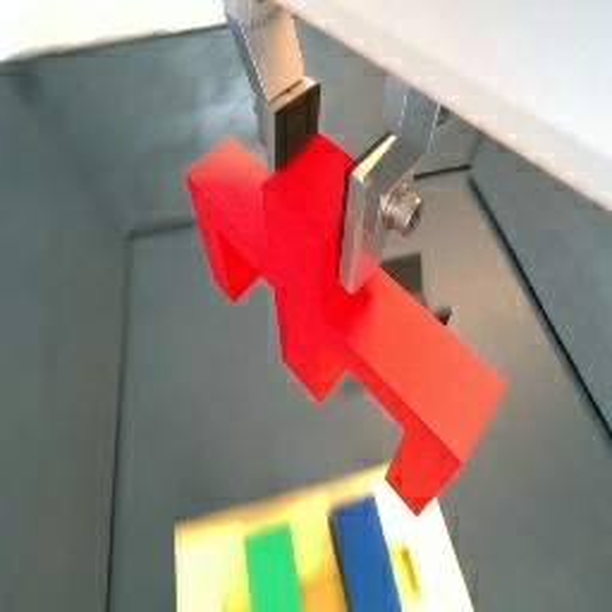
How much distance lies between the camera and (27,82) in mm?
502

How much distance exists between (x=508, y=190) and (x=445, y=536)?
16.13 inches

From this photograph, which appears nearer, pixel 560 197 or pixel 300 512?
pixel 300 512

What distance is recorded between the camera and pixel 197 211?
216mm

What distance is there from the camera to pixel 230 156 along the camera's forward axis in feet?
0.670

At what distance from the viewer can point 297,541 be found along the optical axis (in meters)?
0.318

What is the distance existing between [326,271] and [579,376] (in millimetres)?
446

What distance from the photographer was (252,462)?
0.404 m

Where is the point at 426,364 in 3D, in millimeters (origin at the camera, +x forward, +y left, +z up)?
(149, -51, -17)

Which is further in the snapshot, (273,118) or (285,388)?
(285,388)

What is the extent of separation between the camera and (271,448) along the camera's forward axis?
0.410m

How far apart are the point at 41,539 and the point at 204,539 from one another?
0.462 feet

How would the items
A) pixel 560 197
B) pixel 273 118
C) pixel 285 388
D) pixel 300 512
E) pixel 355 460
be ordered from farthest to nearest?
pixel 560 197
pixel 285 388
pixel 355 460
pixel 300 512
pixel 273 118

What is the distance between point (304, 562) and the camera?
310mm

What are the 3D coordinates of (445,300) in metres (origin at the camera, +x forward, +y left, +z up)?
(0.497, -0.196, 0.009)

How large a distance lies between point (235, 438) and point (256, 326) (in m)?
0.115

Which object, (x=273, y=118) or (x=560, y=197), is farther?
(x=560, y=197)

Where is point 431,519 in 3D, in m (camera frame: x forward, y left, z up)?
(0.323, -0.115, -0.138)

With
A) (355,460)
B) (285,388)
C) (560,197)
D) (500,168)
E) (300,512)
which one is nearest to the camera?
(300,512)

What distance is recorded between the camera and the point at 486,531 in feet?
1.206

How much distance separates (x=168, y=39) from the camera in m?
0.530

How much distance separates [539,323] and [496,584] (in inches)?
10.02
